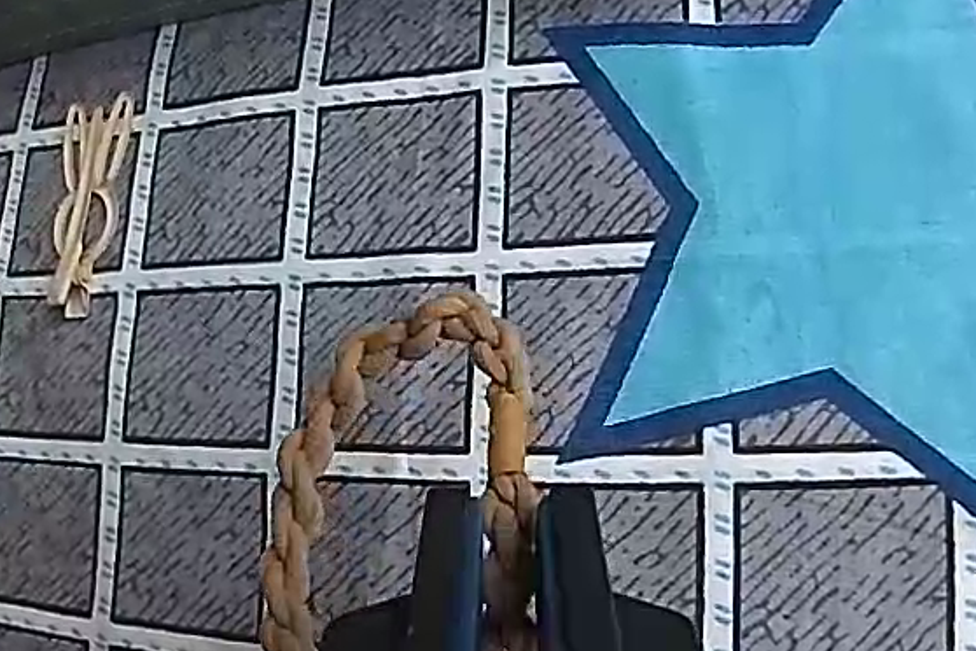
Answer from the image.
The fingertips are 61mm off the table.
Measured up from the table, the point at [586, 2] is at 0mm.
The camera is 189mm above the table.
